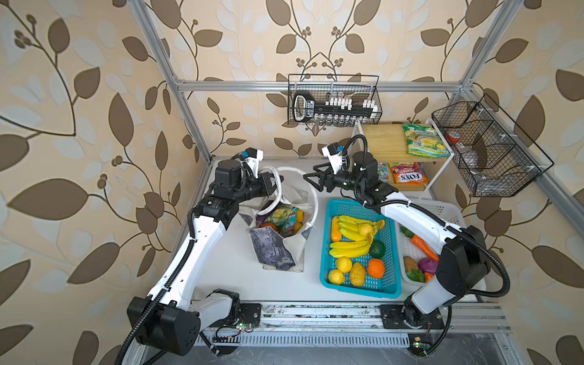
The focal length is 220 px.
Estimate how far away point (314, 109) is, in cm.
85.0
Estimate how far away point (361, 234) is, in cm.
88.1
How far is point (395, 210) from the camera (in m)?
0.563
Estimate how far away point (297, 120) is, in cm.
89.2
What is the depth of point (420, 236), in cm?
52.1
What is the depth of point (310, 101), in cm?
83.1
